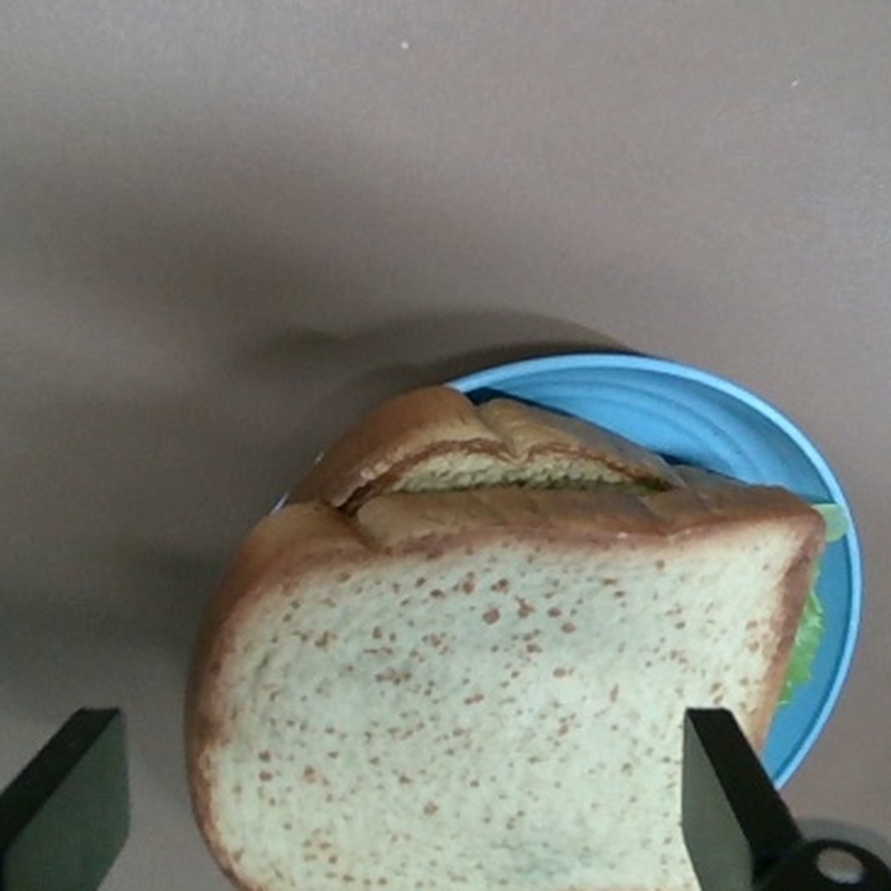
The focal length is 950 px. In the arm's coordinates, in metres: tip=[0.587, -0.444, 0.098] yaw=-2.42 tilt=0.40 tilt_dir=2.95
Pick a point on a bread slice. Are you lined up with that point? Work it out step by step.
Bread slice: pixel (446, 682)
Where the gripper would land: (369, 583)
Gap right in the image ≈ 0.016 m
Gap up in the image ≈ -0.029 m
Image right, in the arm's axes = (cos(yaw), sin(yaw)) = (cos(-2.42), sin(-2.42)) = (-0.751, -0.661)
Image up, in the arm's axes = (-sin(yaw), cos(yaw)) = (0.661, -0.751)
Move = gap right × image right + gap up × image up = 0.016 × (-0.751, -0.661) + (-0.029) × (0.661, -0.751) = (-0.031, 0.011) m
New position = tip + move = (0.587, -0.444) + (-0.031, 0.011) = (0.556, -0.433) m
Distance to move = √((-0.031)² + 0.011²) = 0.033 m
Lined up (within 0.02 m)? 0.033 ≥ 0.02, so no
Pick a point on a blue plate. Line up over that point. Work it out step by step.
Blue plate: pixel (680, 410)
Where the gripper would land: (369, 583)
Gap right in the image ≈ 0.096 m
Gap up in the image ≈ 0.008 m
Image right, in the arm's axes = (cos(yaw), sin(yaw)) = (cos(-2.42), sin(-2.42)) = (-0.751, -0.661)
Image up, in the arm's axes = (-sin(yaw), cos(yaw)) = (0.661, -0.751)
Move = gap right × image right + gap up × image up = 0.096 × (-0.751, -0.661) + 0.008 × (0.661, -0.751) = (-0.067, -0.069) m
New position = tip + move = (0.587, -0.444) + (-0.067, -0.069) = (0.520, -0.513) m
Distance to move = √((-0.067)² + (-0.069)²) = 0.096 m
Lined up to begin with (within 0.02 m)? 0.096 ≥ 0.02, so no
